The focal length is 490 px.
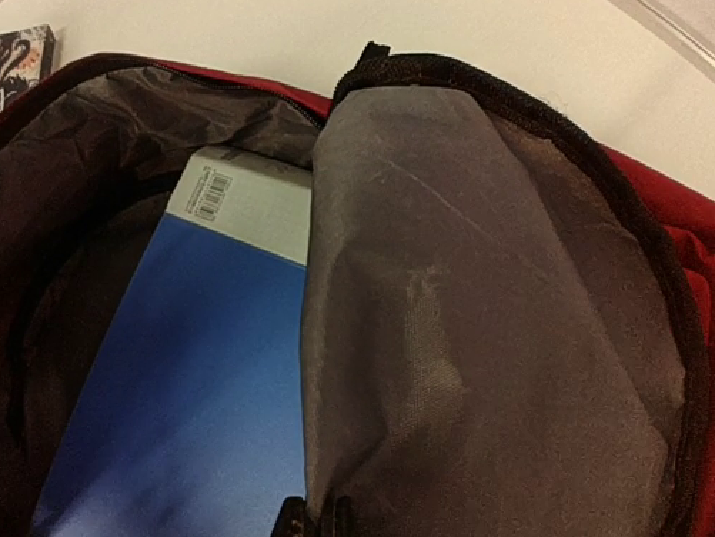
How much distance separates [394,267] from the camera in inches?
6.09

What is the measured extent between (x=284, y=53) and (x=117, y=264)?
17.4cm

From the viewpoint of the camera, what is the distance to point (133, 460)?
8.45 inches

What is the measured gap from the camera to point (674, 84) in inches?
10.14

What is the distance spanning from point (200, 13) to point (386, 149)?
10.13 inches

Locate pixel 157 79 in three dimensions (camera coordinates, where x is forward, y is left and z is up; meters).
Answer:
(0.192, 0.086, 0.083)

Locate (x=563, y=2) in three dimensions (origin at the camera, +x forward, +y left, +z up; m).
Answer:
(0.285, -0.144, 0.181)

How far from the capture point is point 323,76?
0.967 ft

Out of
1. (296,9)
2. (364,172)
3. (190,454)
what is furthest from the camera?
(296,9)

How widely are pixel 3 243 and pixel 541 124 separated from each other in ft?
0.878

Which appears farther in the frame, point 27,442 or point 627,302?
point 27,442

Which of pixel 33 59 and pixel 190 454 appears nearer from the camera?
pixel 190 454

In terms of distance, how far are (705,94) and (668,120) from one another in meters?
0.042

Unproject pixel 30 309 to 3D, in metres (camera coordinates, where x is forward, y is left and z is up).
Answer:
(0.245, 0.192, -0.024)

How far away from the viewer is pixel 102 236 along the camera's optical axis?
265 mm

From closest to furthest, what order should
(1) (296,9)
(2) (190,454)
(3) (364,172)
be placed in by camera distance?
(3) (364,172) < (2) (190,454) < (1) (296,9)

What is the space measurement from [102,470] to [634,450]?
0.808ft

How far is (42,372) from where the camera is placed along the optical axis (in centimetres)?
24.2

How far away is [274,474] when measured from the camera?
0.204 m

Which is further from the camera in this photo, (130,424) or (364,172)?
(130,424)

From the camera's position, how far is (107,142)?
229mm

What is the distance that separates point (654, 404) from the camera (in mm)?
168

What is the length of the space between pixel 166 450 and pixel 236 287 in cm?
8.7
